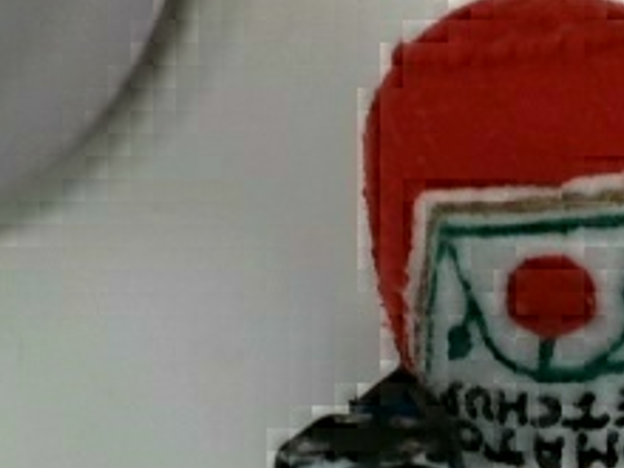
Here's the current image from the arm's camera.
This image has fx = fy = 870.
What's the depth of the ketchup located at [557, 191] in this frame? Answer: roughly 13.5 centimetres
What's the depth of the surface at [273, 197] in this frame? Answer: roughly 28.0 centimetres
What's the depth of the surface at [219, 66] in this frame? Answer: roughly 28.7 centimetres
